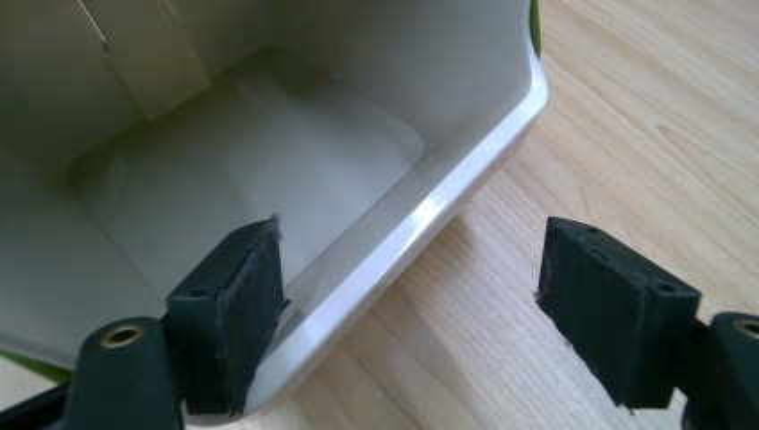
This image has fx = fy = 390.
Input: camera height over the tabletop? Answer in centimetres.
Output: 14.6
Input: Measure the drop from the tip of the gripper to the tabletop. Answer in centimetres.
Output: 4.4
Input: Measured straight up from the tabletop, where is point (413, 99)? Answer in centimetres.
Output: 1.7
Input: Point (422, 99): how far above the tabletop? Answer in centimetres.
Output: 1.9
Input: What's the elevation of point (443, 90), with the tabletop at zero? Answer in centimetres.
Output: 3.0
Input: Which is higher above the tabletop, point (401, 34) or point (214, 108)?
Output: point (401, 34)
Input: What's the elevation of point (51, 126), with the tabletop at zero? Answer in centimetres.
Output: 1.8
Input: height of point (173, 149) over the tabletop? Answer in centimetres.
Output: 0.0
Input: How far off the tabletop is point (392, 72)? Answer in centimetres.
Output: 2.3
